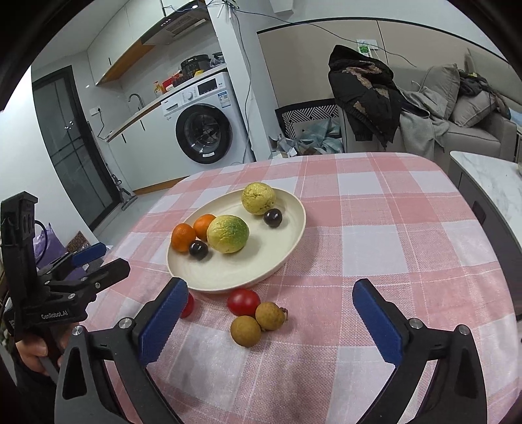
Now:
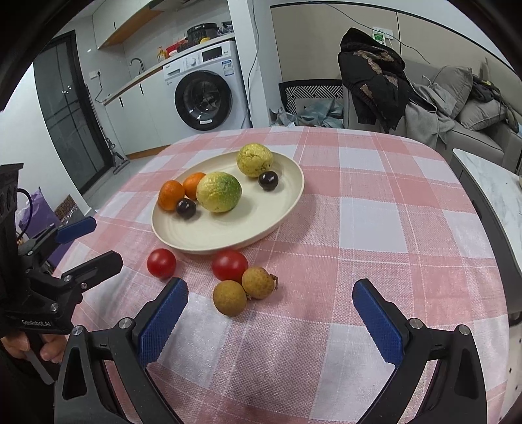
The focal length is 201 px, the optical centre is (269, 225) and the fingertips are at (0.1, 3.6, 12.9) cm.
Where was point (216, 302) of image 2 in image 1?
[234, 335]
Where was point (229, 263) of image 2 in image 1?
[243, 300]
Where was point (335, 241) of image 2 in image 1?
[339, 270]
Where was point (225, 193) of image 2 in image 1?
[234, 237]
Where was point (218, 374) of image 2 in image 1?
[239, 398]
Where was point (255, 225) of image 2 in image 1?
[264, 263]
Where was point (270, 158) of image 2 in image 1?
[273, 195]
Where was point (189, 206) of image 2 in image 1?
[201, 248]
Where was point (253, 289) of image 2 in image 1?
[266, 323]
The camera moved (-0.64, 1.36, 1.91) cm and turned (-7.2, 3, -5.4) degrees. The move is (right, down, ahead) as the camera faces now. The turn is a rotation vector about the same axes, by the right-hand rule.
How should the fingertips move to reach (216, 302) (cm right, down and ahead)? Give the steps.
Match in image 1: (234, 335)
Lens distortion: too large to triangulate
Depth ≈ 15.3 cm
Right of the camera ≈ -4.4 cm
Down from the camera ≈ 6.3 cm
From the fingertips = (right, down, depth) - fingertips = (-4.4, 6.3, 15.3) - (0.1, 3.6, 12.9) = (-4.5, 2.7, 2.4) cm
If I closed now, would that point be between the fingertips? no
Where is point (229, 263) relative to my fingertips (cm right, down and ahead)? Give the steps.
Match in image 1: (243, 300)
Lens distortion: small
With the camera's turn undone = (243, 300) rotated by (7.2, -3, 5.4) degrees = (228, 270)
Disparity in y = 270 - 263 = 7 px, too small to triangulate
Depth ≈ 17.4 cm
Right of the camera = (x - centre x) * depth / focal length = (229 - 269) * 17.4 / 201 = -3.5 cm
Down from the camera = (y - centre y) * depth / focal length = (263 - 225) * 17.4 / 201 = 3.3 cm
From the fingertips = (right, down, depth) - fingertips = (-3.5, 3.3, 17.4) - (0.1, 3.6, 12.9) = (-3.6, -0.3, 4.5) cm
If I closed now, would that point be between the fingertips? no
